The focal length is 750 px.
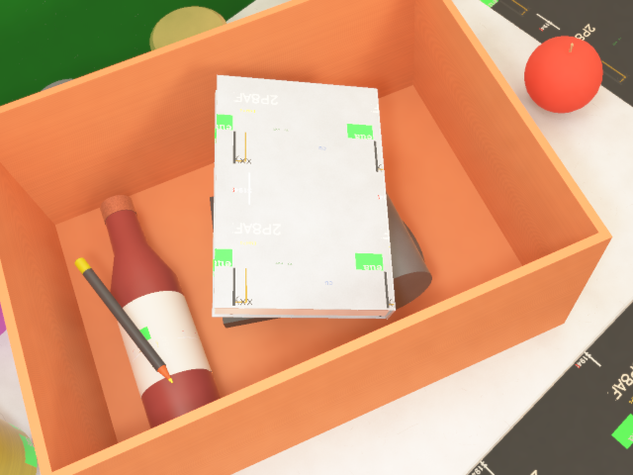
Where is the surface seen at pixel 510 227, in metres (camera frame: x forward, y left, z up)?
(0.669, -0.175, 0.009)

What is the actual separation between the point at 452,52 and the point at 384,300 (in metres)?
0.231

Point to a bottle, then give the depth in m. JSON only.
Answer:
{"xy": [155, 320], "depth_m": 0.627}

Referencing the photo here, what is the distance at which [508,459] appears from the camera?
1.263m

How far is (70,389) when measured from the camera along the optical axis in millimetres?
578

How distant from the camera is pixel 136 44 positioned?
1023 mm

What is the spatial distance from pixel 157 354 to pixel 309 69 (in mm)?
292

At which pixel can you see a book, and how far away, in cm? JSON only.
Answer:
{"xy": [299, 202], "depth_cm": 57.2}

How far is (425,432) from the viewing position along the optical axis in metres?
0.625

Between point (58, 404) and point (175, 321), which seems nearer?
point (58, 404)

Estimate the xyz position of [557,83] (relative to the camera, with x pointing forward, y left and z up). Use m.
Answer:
(0.703, -0.228, 0.146)

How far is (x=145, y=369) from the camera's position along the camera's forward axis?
2.010 feet

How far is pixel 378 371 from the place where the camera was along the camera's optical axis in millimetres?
548

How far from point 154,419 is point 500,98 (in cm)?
36.9

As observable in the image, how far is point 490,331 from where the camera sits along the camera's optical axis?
578mm

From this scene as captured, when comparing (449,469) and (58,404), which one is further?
(449,469)

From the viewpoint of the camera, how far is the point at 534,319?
602 mm

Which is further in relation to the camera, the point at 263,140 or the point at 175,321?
the point at 175,321

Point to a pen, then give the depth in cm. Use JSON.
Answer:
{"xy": [123, 318], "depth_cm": 61.6}

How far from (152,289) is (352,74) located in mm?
280
